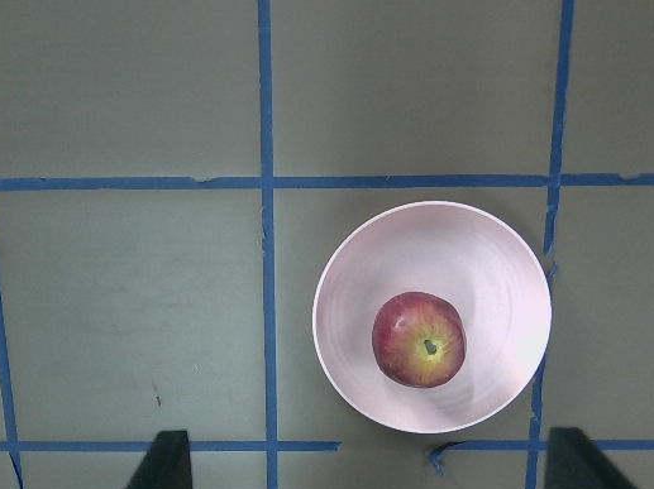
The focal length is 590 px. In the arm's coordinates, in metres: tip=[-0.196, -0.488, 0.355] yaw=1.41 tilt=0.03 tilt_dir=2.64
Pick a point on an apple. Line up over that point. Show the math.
Apple: at (419, 338)
Where the gripper would land: (342, 278)
Gap right in the picture ≈ 0.055 m
Gap up in the picture ≈ -0.038 m
Picture right, in the arm's axes = (cos(yaw), sin(yaw)) = (cos(1.41), sin(1.41)) = (0.160, 0.987)
Picture up, in the arm's axes = (-sin(yaw), cos(yaw)) = (-0.987, 0.160)
Move = gap right × picture right + gap up × picture up = 0.055 × (0.160, 0.987) + (-0.038) × (-0.987, 0.160) = (0.046, 0.048) m
Target = tip + move = (-0.196, -0.488) + (0.046, 0.048) = (-0.150, -0.440) m
Length of the move = √(0.046² + 0.048²) = 0.066 m
Lined up already (within 0.02 m)? 0.066 ≥ 0.02, so no
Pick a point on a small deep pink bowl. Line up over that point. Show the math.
Small deep pink bowl: at (449, 252)
Where the gripper would land: (342, 278)
Gap right in the picture ≈ 0.089 m
Gap up in the picture ≈ 0.020 m
Picture right, in the arm's axes = (cos(yaw), sin(yaw)) = (cos(1.41), sin(1.41)) = (0.160, 0.987)
Picture up, in the arm's axes = (-sin(yaw), cos(yaw)) = (-0.987, 0.160)
Move = gap right × picture right + gap up × picture up = 0.089 × (0.160, 0.987) + 0.020 × (-0.987, 0.160) = (-0.006, 0.091) m
Target = tip + move = (-0.196, -0.488) + (-0.006, 0.091) = (-0.202, -0.397) m
Length of the move = √((-0.006)² + 0.091²) = 0.091 m
Lined up already (within 0.02 m)? 0.091 ≥ 0.02, so no
